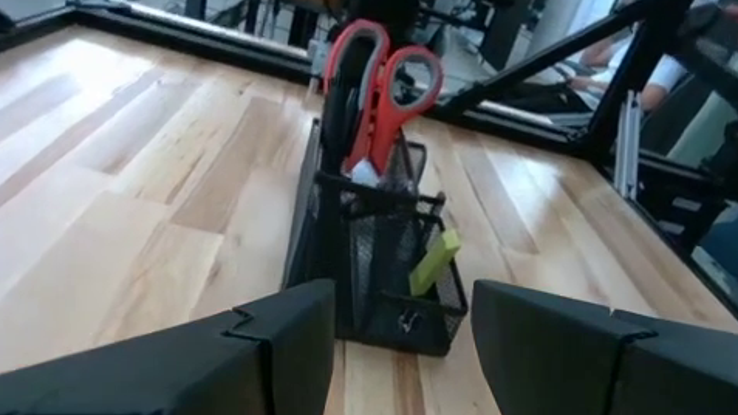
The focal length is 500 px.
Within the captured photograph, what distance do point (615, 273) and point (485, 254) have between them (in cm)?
13.3

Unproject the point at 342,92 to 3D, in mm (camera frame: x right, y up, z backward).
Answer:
(-16, 71, -313)

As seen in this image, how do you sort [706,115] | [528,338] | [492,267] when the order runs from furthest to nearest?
[706,115] > [492,267] > [528,338]

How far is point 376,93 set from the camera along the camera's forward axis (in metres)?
0.324

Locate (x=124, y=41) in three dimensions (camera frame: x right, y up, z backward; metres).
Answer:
(-0.305, 0.208, -0.624)

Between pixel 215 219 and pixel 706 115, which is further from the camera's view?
pixel 706 115

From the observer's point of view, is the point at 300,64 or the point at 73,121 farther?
the point at 300,64

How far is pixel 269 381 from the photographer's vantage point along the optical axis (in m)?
0.064

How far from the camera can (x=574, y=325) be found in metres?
0.074

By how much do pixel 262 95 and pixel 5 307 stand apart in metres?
0.403

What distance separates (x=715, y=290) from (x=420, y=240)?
1.065ft

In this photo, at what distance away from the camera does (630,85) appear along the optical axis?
2.228ft

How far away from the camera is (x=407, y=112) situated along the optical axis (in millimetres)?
322

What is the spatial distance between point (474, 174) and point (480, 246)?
160 mm

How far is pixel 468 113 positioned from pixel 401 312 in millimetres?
479

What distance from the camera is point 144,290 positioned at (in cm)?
27.9

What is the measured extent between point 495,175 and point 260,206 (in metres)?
0.305

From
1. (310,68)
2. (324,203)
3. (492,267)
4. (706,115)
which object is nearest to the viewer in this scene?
(324,203)

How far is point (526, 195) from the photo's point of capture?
1.830 ft

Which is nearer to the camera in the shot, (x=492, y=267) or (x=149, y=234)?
(x=149, y=234)

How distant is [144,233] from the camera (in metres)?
0.322

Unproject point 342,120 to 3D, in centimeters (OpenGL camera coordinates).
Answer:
(-1.6, 5.3, -30.4)

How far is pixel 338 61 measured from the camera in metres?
0.325
